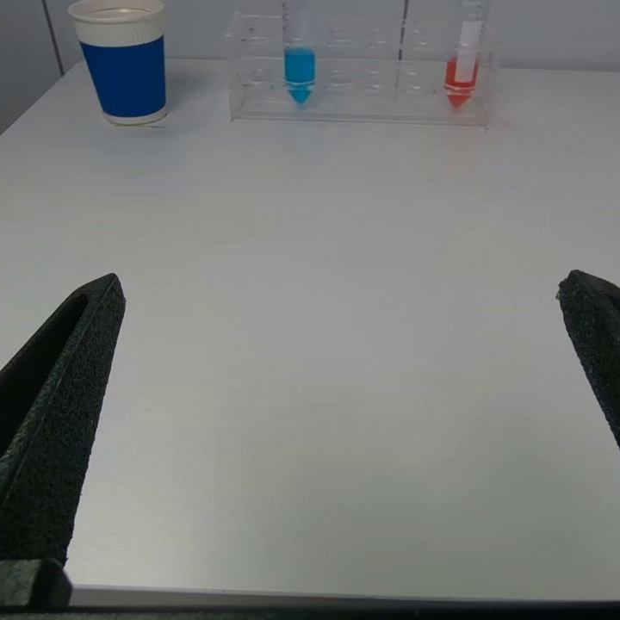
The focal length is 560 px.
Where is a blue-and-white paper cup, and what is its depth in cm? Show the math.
Position in the image: (127, 33)
Edges: (87, 62), (164, 61)
Apparent size = sqrt((164 - 87)^2 + (62 - 61)^2) = 77 px
Real size: about 6.4 cm
Depth = focal length * real size / apparent size = 560 * 6.4 / 77 = 46.5 cm
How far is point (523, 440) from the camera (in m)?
0.255
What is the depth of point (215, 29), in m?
0.640
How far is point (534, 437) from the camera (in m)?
0.256
